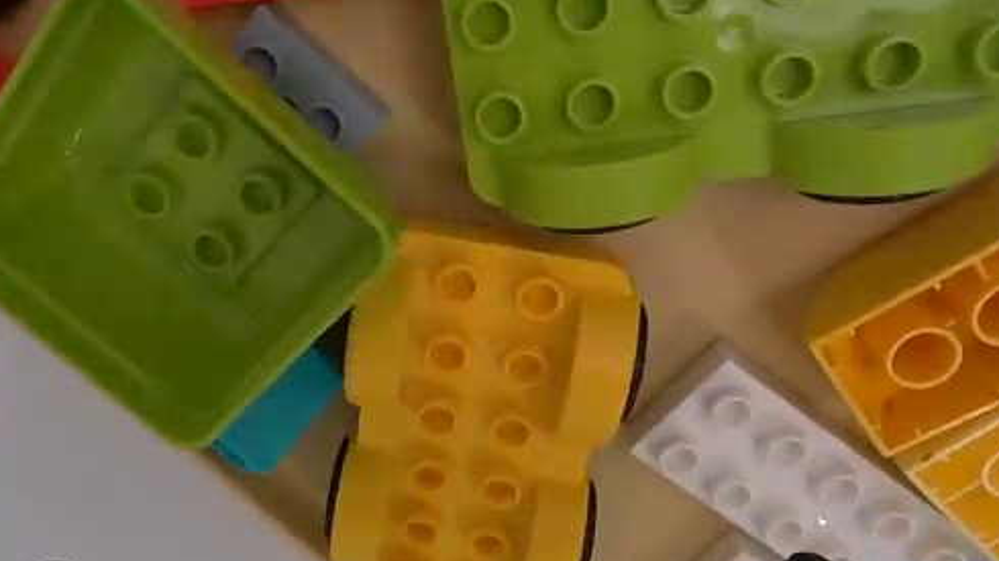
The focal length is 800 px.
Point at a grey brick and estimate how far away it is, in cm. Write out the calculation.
Location: (310, 74)
Edge pixels: (247, 20), (371, 136)
Size in the image = √((371 − 247)² + (136 − 20)²) = 170 px
Physical size ≈ 3.3 cm
Distance from the camera = focal length × physical size / size in the image = 800 × 3.3 / 170 = 15.5 cm
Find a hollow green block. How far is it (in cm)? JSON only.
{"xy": [145, 207], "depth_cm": 15.5}
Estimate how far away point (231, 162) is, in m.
0.149
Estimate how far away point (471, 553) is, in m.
0.187
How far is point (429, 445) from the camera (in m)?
0.181
